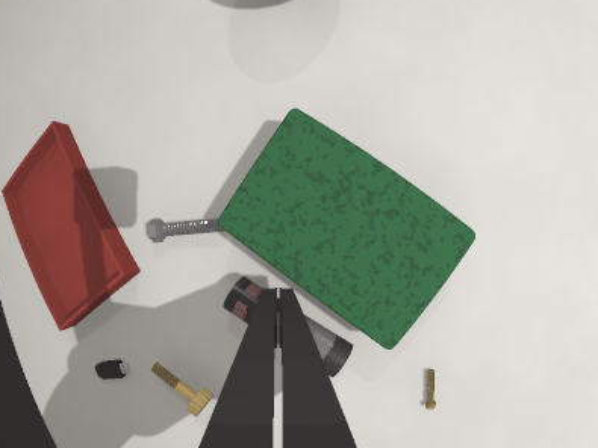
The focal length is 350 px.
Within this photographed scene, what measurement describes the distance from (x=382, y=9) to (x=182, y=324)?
0.746 feet

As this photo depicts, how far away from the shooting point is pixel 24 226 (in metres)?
0.220

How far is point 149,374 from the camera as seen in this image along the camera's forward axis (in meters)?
0.209

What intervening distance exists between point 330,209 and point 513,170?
10.8 cm

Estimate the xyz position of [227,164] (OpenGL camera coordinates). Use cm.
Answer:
(-4.0, 3.4, -19.5)

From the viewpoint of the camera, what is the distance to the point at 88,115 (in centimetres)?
21.4

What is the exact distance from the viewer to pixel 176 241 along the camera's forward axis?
0.663 ft

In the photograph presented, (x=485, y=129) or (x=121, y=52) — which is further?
(x=121, y=52)

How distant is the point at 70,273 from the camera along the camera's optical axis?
8.50 inches

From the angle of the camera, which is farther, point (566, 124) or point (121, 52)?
point (121, 52)

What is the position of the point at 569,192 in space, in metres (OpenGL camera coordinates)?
(0.158, 0.019, -0.161)

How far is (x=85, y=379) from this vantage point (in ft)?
0.724

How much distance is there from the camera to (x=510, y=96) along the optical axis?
0.166 meters

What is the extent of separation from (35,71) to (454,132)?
0.332m

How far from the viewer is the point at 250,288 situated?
0.583 ft

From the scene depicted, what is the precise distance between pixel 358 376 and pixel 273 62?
187mm
